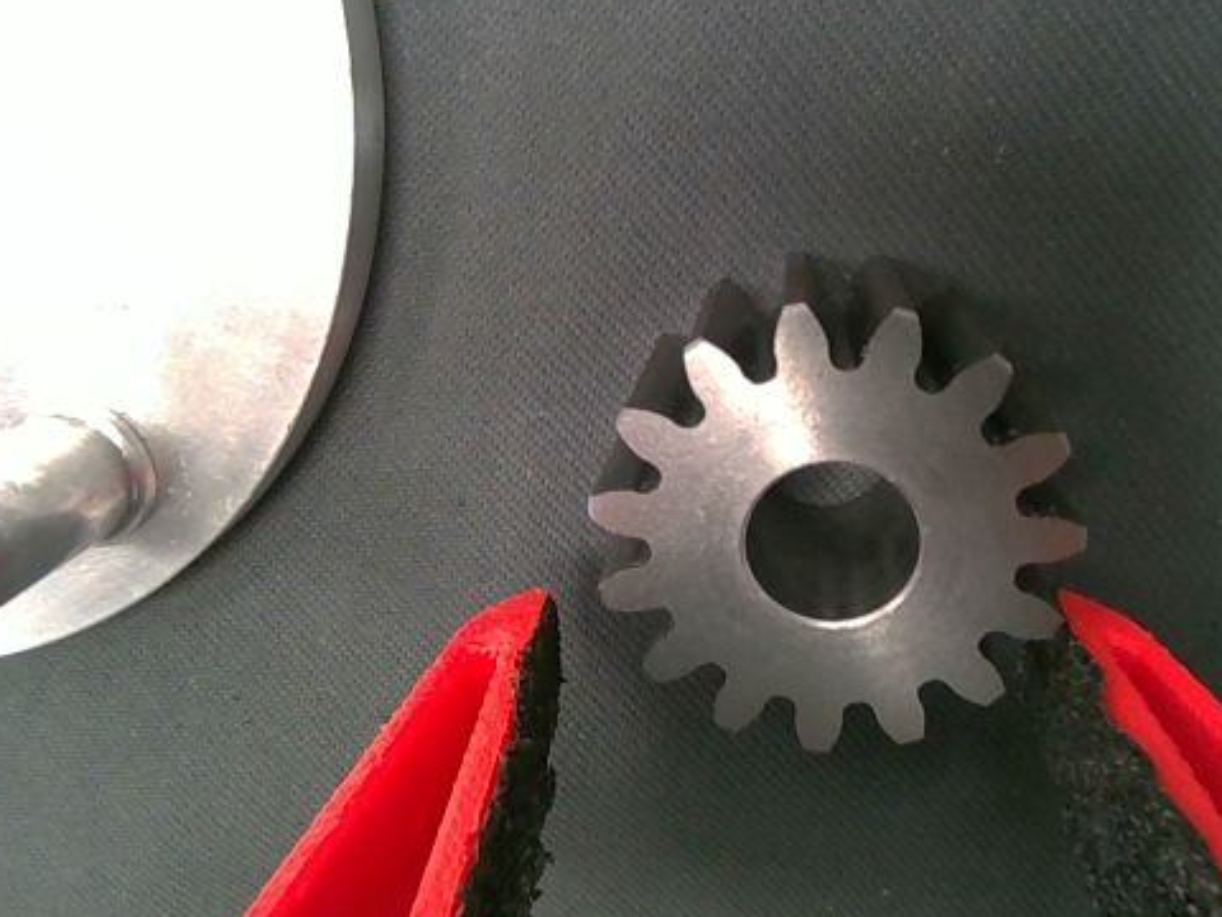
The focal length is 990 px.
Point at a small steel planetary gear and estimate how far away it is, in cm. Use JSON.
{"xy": [838, 536], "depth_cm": 9.5}
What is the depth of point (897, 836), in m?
0.122
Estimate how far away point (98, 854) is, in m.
0.133
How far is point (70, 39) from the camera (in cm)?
9.3
